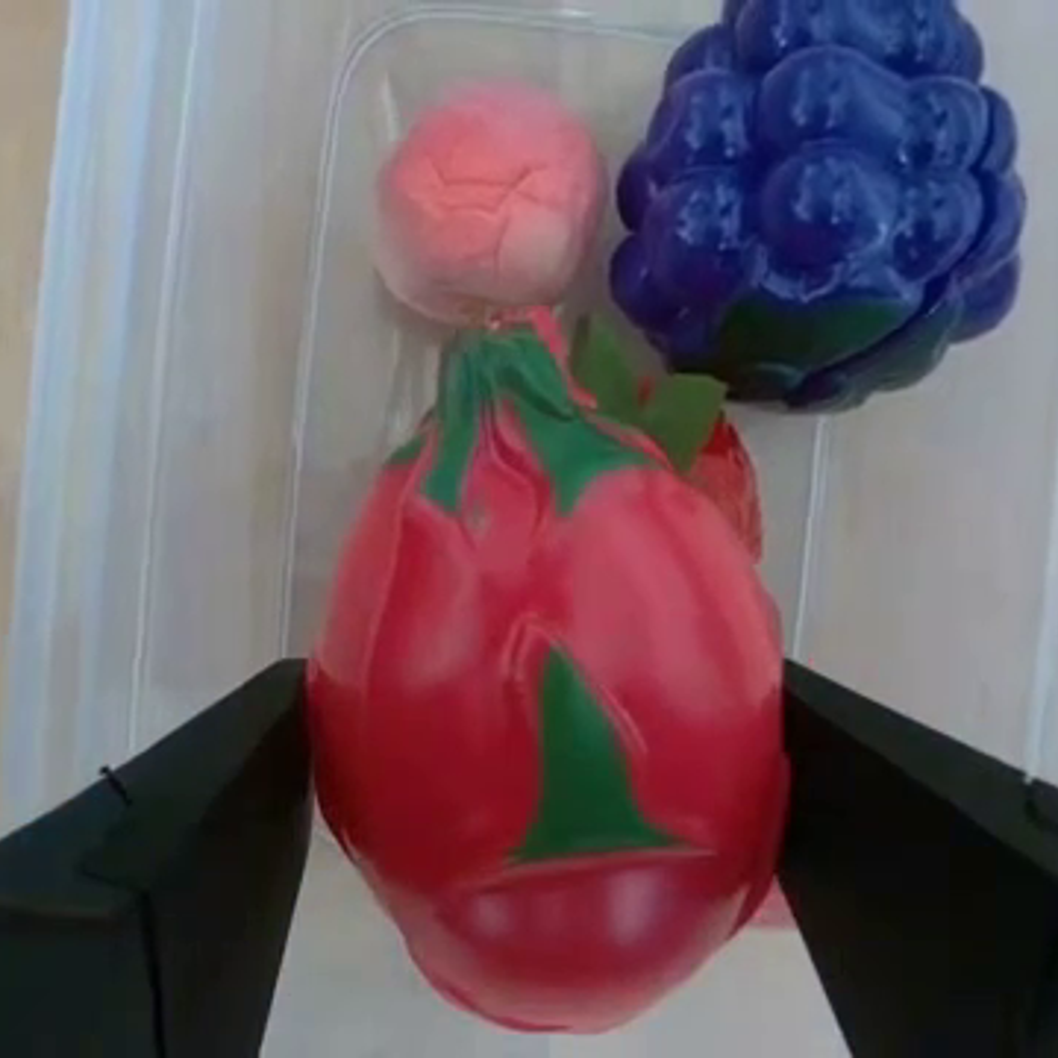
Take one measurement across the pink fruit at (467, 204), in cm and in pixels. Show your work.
Actual size ≈ 2.8 cm
Edges: (380, 204), (598, 204)
Size in pixels = 598 − 380 = 218 px
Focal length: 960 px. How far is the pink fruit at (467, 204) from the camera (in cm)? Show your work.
Depth = focal length × actual size / size in pixels = 960 × 2.8 / 218 = 12.3 cm
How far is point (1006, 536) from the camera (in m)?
0.153
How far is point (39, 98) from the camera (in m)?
0.141
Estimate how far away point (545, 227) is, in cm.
11.8
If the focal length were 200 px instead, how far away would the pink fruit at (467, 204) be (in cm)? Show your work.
Depth = focal length × actual size / size in pixels = 200 × 2.8 / 218 = 2.6 cm
